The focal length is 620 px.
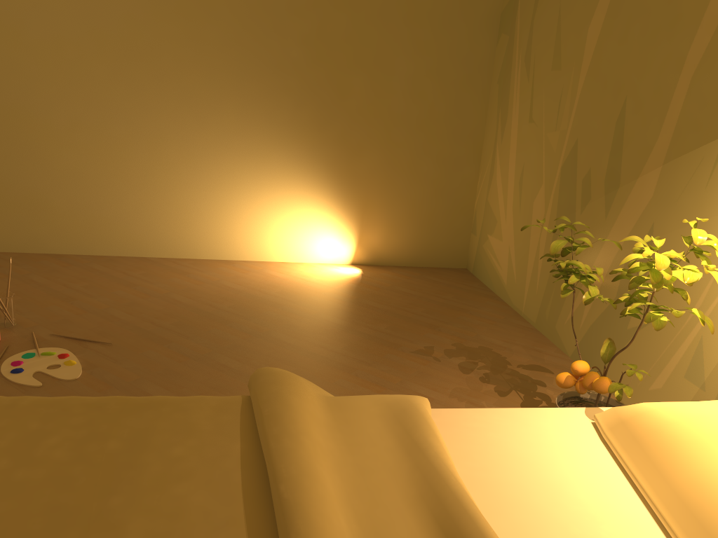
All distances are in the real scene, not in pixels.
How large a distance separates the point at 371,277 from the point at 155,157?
1.64 meters

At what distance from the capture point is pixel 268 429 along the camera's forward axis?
1362 mm

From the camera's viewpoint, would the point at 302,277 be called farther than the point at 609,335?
Yes

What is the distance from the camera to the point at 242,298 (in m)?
3.62

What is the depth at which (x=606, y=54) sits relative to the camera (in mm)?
2939

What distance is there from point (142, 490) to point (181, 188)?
10.6 feet

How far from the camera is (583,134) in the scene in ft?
10.2

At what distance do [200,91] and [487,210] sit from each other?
2079 millimetres

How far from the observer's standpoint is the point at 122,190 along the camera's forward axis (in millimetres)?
4125

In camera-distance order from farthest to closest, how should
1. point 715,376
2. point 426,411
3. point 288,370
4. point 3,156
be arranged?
point 3,156 → point 288,370 → point 715,376 → point 426,411

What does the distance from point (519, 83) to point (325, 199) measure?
1.49 meters

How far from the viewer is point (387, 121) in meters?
4.29

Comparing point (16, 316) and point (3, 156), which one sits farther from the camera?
point (3, 156)

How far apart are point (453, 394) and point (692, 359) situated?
3.05ft

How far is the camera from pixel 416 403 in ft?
5.24

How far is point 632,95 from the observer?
2724 millimetres

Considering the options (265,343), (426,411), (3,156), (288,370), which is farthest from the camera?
(3,156)

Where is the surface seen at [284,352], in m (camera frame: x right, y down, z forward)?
(-0.35, 0.39, 2.94)

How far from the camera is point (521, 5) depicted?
3.89 metres

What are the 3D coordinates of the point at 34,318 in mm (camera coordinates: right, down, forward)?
(-1608, 245, 3083)

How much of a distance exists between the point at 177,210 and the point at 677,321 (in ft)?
10.3

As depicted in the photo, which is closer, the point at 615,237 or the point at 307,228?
the point at 615,237

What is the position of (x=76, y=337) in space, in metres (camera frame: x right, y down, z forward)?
(-1.31, 0.32, 2.89)
